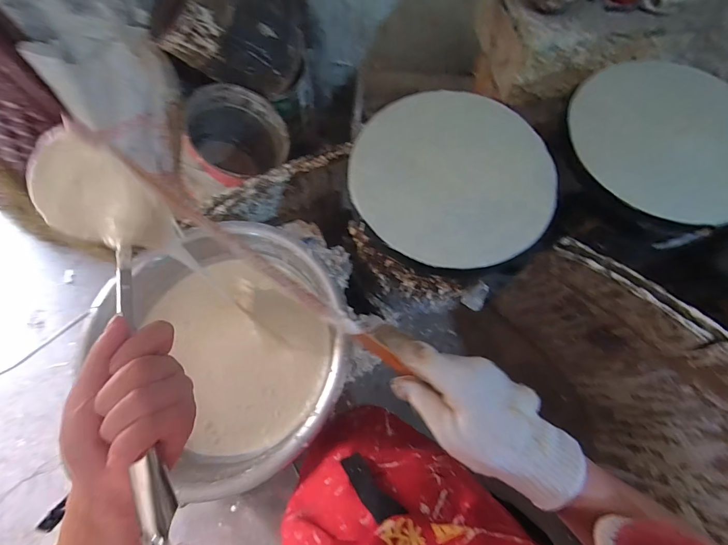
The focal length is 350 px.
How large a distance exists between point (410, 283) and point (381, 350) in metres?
0.505

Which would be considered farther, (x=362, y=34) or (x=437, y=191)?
(x=362, y=34)

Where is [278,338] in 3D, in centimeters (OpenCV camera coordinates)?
(-18.8, 14.6, 77.6)

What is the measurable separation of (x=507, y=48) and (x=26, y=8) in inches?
52.99

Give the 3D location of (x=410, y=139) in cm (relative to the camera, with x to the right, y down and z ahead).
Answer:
(9.0, -25.8, 68.3)

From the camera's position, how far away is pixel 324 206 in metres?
1.116

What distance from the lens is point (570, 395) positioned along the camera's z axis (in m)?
1.343

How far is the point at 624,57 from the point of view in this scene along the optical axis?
883 mm

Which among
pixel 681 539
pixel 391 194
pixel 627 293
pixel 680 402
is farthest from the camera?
pixel 680 402

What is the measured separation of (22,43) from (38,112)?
278 mm

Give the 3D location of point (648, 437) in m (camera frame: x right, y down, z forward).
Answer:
(0.813, 0.472, 1.010)

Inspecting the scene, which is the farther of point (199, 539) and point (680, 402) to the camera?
point (199, 539)

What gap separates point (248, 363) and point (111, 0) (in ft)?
3.698

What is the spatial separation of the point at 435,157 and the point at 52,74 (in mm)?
1123

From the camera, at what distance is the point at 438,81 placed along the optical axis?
1.513 m

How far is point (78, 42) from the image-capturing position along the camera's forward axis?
1.103m

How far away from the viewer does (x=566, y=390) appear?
135.2cm

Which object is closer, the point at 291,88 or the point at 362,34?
the point at 291,88

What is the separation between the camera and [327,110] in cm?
172.2

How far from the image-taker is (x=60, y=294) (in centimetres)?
159.0

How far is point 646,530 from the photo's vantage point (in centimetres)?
22.6

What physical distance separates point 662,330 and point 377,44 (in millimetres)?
1438

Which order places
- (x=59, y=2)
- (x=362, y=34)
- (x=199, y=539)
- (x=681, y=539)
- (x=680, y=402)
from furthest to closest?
1. (x=362, y=34)
2. (x=199, y=539)
3. (x=59, y=2)
4. (x=680, y=402)
5. (x=681, y=539)
